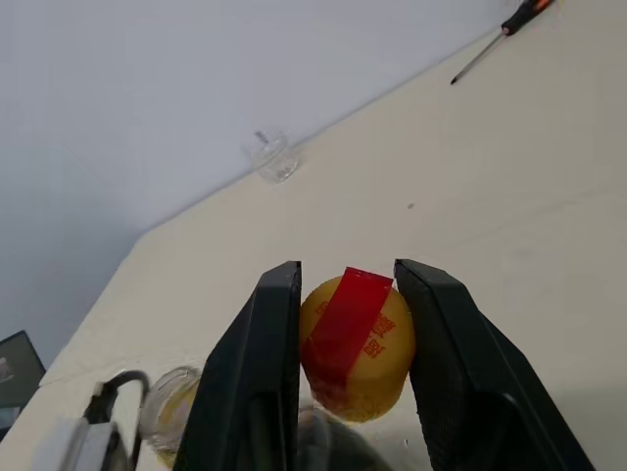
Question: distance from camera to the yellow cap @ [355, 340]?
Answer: Roughly 3.0 inches.

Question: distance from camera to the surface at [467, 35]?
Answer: Roughly 19.9 inches.

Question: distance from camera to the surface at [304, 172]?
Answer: Roughly 22.3 inches.

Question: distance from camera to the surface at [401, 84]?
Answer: Roughly 22.0 inches.

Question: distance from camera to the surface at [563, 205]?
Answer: Roughly 10.3 inches.

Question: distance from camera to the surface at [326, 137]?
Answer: Roughly 23.6 inches.

